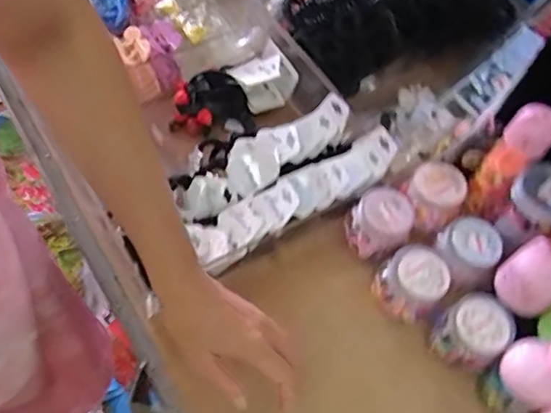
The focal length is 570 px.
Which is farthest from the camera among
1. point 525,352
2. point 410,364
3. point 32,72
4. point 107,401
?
point 107,401

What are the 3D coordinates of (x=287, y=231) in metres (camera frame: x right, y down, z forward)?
(0.010, 0.029, 0.593)

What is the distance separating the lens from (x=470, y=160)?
60.5cm

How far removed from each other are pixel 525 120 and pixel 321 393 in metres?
0.30

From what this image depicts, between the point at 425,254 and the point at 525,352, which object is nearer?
the point at 525,352

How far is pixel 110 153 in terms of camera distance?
38.2 centimetres

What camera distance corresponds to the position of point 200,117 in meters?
0.64

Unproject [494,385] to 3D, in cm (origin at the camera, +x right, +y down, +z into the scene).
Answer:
(19.2, 16.1, 51.3)

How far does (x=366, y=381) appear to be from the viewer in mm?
536

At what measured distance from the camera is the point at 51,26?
0.34 metres

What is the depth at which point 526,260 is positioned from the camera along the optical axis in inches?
19.80

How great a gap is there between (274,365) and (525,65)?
48.0cm

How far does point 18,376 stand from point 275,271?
0.896 feet

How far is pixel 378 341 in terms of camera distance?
1.808 ft

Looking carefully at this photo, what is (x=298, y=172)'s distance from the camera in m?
0.59

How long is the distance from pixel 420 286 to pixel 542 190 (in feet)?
0.45

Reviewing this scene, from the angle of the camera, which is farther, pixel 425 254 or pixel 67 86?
pixel 425 254

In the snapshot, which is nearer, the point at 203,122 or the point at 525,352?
the point at 525,352

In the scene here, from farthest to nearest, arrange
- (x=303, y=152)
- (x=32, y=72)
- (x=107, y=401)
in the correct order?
(x=107, y=401), (x=303, y=152), (x=32, y=72)

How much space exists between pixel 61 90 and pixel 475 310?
1.281 ft

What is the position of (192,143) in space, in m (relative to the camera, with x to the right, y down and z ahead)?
(-0.098, -0.069, 0.653)

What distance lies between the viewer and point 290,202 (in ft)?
1.89

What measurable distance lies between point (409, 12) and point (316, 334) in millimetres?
418
